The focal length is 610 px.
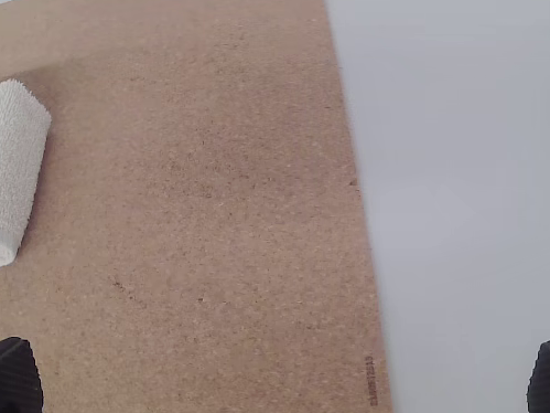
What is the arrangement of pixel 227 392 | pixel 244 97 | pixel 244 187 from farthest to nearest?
pixel 244 97, pixel 244 187, pixel 227 392

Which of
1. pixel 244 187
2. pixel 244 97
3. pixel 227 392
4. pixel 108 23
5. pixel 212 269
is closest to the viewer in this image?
pixel 227 392

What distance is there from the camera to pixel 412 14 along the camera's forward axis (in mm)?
384

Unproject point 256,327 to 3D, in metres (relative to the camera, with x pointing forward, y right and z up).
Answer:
(0.287, -0.009, -0.058)

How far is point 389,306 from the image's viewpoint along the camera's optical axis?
285 mm

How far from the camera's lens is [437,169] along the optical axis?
320 mm

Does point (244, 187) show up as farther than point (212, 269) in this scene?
Yes

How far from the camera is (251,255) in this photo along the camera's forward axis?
306 mm

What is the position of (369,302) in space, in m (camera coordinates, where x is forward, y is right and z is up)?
(0.287, 0.045, -0.046)

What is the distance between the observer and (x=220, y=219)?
319 mm

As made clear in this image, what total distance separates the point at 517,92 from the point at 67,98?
29.0cm

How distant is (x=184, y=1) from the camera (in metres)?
0.415

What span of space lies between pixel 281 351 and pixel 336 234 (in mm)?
67

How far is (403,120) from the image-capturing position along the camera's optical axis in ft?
1.113

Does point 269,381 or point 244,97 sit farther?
point 244,97

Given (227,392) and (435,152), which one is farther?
(435,152)

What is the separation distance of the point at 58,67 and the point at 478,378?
13.24 inches

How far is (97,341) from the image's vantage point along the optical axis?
0.291 metres

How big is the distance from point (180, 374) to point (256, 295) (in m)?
0.054

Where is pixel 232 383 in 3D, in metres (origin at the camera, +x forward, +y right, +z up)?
(0.274, -0.020, -0.082)

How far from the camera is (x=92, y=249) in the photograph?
0.319 m

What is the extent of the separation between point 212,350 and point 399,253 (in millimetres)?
104

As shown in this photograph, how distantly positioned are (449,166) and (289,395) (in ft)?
0.491
